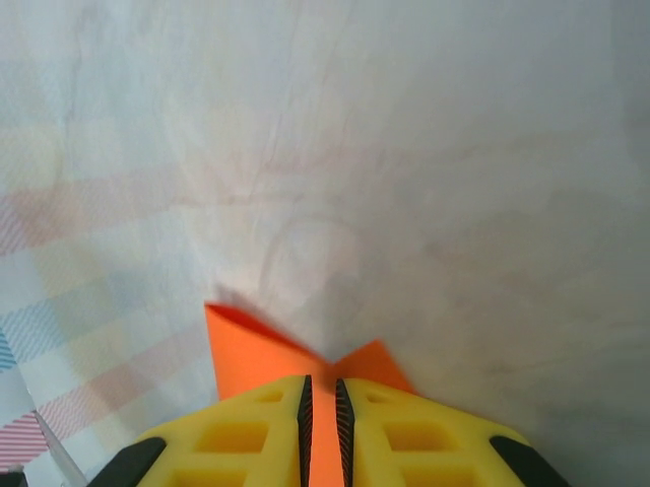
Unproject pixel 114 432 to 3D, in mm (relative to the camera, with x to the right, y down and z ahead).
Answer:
(-149, 136, 286)

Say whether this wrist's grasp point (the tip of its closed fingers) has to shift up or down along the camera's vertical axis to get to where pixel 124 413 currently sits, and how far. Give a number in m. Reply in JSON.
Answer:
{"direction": "down", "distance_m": 0.070}

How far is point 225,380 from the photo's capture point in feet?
0.425

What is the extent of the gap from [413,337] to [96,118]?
0.124 meters

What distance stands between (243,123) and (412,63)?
0.135 feet

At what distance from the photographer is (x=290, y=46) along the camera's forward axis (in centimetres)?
7.1

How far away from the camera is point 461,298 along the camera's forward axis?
6.6cm

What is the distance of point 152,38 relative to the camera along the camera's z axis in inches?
3.82

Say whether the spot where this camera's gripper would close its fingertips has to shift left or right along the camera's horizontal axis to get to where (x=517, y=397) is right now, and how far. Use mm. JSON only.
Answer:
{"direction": "right", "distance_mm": 31}

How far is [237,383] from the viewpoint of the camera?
0.125 m

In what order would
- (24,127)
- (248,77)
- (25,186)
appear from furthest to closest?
1. (25,186)
2. (24,127)
3. (248,77)

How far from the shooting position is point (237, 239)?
0.335 ft

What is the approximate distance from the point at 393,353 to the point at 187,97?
7.6cm

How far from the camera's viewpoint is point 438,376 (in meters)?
0.074

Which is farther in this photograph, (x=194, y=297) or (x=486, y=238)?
(x=194, y=297)

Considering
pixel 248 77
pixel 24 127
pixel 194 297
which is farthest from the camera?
pixel 24 127

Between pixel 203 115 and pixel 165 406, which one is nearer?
pixel 203 115

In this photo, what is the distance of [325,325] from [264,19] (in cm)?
6.3

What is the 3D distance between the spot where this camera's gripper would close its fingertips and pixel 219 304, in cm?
4.5

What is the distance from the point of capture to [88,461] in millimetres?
420

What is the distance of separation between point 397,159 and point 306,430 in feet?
0.191

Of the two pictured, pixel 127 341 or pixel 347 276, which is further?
pixel 127 341

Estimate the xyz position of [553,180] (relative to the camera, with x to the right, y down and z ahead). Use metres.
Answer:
(0.030, -0.008, 0.051)

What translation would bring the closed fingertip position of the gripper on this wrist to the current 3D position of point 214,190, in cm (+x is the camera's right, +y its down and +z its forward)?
(-2.8, -4.9, 0.8)

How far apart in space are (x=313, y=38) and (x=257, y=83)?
1.7 centimetres

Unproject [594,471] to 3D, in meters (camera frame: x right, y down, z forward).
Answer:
(0.042, 0.035, 0.061)

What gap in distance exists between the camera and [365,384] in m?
0.082
